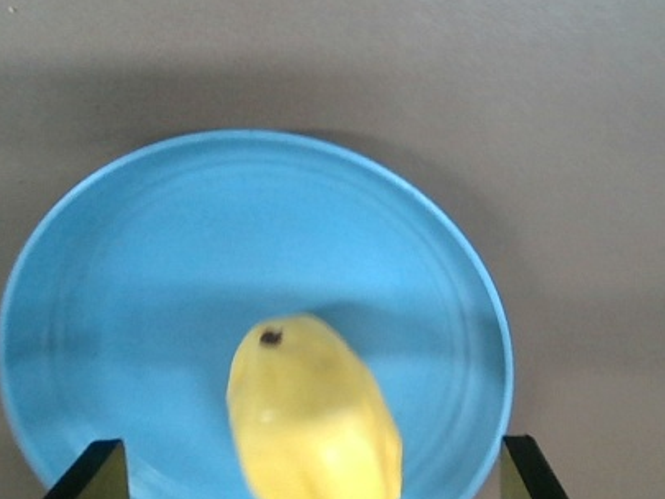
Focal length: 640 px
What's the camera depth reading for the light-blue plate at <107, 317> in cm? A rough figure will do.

26 cm

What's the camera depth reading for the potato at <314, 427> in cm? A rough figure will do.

21 cm

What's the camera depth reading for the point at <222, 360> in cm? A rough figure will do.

27 cm

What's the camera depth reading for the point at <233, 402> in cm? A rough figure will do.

22 cm

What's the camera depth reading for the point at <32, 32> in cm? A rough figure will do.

23 cm

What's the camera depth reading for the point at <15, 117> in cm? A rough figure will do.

24 cm

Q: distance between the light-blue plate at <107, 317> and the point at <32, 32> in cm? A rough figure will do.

11 cm

